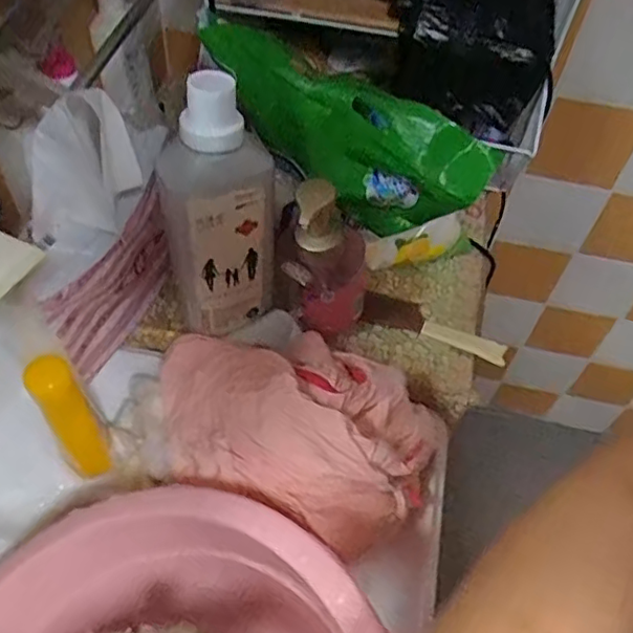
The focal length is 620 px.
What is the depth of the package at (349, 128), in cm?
57.0
